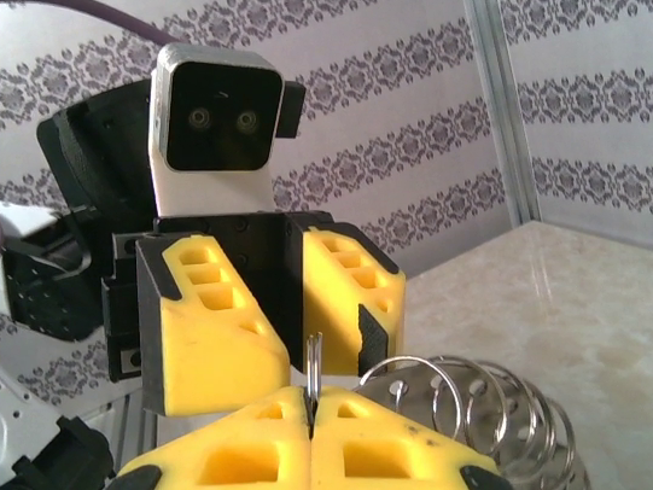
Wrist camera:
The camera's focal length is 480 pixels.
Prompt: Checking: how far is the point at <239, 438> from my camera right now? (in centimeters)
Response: About 7.1 centimeters

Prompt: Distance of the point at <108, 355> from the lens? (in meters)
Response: About 0.182 meters

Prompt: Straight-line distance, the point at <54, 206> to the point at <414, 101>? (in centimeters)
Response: About 58.4 centimeters

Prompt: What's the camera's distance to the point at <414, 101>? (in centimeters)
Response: About 79.7 centimeters

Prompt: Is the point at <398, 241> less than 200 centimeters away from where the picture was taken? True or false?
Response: True

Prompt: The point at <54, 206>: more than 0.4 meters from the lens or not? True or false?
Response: True

